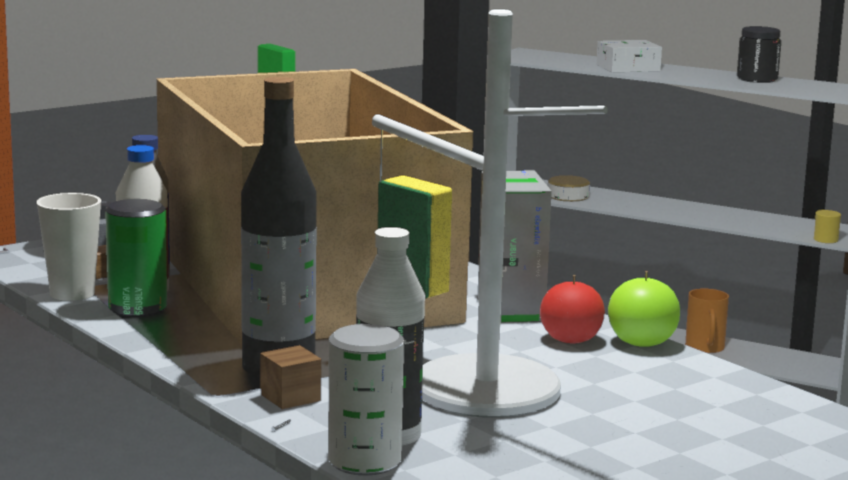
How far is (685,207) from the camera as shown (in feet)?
10.958

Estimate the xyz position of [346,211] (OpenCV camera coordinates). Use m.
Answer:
(-0.083, -0.031, 1.798)

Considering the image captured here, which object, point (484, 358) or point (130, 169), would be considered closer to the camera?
point (484, 358)

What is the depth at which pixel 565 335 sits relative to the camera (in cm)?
181.2

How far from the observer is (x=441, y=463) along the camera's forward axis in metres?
1.519

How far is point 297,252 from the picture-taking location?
1678mm

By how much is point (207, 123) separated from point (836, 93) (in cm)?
159.4

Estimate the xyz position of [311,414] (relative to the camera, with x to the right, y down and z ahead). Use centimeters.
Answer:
(-10.9, 16.9, 162.3)

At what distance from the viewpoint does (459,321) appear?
1.887 metres

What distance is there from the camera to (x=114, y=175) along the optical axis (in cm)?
569.0

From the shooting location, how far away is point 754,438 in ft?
5.226

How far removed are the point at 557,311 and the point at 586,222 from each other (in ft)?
11.430

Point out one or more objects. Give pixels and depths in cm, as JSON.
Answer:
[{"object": "sponge", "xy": [423, 226], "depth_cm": 171.2}, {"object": "box", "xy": [524, 246], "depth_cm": 187.5}]

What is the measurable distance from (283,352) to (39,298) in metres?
0.416

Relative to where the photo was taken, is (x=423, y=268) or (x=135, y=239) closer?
(x=423, y=268)

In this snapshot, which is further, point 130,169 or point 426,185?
point 130,169

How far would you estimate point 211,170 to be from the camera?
185.8 cm

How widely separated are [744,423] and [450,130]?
474 mm
